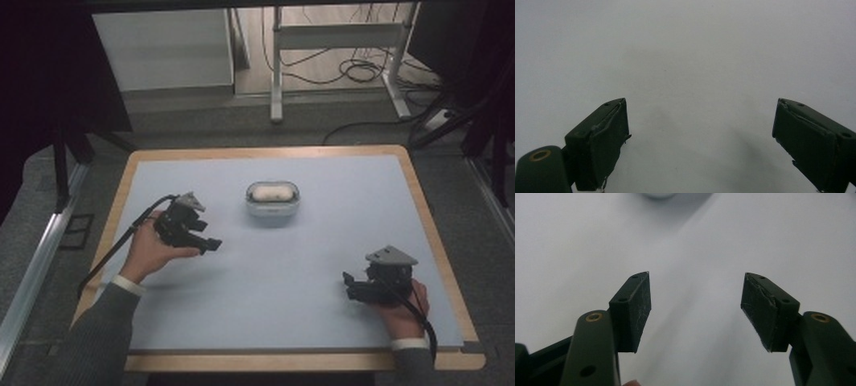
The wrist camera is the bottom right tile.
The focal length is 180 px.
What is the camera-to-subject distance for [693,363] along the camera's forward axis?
0.156 m

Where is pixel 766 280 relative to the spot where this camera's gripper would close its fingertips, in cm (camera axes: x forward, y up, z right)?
(-1.2, 0.1, 4.0)

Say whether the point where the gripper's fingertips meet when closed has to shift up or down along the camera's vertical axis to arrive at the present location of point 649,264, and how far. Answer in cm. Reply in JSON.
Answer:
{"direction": "up", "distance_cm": 2.1}

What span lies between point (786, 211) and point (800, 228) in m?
0.027

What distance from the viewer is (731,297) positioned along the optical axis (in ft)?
0.582

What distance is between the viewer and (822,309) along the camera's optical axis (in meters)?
0.181

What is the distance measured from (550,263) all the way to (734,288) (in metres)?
0.188

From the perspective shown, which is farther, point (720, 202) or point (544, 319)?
point (720, 202)

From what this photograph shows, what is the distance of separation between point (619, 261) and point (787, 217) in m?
0.204

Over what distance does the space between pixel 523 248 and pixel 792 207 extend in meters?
0.307

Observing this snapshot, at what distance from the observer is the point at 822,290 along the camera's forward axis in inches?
7.37

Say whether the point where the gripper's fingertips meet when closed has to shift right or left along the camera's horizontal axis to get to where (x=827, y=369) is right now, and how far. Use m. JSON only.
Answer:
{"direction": "right", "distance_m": 0.036}

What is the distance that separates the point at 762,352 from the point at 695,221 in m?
0.154

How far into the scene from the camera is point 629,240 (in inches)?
7.40

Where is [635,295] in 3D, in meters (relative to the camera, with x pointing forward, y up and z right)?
(0.083, -0.003, -0.024)

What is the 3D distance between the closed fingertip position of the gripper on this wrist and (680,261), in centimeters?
8.2

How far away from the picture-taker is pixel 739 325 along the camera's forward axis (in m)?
0.170

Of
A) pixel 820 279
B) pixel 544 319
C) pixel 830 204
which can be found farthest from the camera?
pixel 830 204

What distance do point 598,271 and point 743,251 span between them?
0.510ft

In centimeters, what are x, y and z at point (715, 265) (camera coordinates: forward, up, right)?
(18.7, 2.6, 3.2)

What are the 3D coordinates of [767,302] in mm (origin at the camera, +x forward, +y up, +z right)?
(82, -6, 38)

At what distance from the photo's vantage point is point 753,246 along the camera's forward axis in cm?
19.6

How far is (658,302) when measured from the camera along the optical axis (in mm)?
171

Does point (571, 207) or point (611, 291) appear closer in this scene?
point (611, 291)

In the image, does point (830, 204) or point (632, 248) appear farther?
point (830, 204)

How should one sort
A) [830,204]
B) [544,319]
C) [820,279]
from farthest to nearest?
[830,204] > [820,279] > [544,319]

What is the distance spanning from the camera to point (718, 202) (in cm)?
21.0
